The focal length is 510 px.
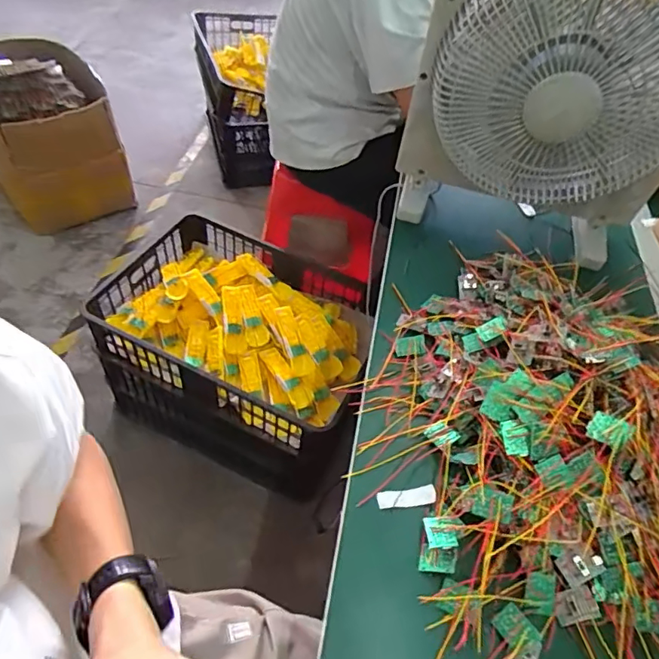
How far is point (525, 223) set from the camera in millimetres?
848

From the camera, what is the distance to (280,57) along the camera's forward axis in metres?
1.15

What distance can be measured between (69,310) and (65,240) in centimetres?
37.2

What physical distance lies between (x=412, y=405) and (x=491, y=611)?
220mm

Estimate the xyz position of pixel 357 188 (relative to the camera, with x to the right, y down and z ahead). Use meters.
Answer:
(0.070, -0.352, 1.269)

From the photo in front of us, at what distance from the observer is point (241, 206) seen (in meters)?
2.02

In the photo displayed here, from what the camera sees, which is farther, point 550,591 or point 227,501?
point 227,501

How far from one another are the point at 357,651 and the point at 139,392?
0.91m

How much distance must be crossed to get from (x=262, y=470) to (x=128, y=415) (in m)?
0.38

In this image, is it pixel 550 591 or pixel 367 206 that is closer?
pixel 550 591

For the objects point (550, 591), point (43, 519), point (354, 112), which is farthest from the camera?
point (354, 112)

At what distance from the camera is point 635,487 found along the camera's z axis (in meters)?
0.49

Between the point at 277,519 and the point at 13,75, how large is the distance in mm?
1611

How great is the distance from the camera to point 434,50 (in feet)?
2.23

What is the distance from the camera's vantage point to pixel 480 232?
0.84m

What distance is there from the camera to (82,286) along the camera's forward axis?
1.63 m

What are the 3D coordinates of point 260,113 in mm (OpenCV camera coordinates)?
(-253, -791, 1863)

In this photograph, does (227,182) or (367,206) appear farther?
(227,182)

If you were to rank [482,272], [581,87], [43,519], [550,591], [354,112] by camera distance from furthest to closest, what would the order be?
[354,112] > [482,272] > [581,87] > [550,591] > [43,519]

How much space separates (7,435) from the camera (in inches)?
10.24

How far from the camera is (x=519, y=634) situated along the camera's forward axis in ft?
1.45

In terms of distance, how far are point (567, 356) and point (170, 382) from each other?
840 mm

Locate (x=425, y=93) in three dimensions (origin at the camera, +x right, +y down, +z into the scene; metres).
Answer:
(0.134, -0.329, 0.712)
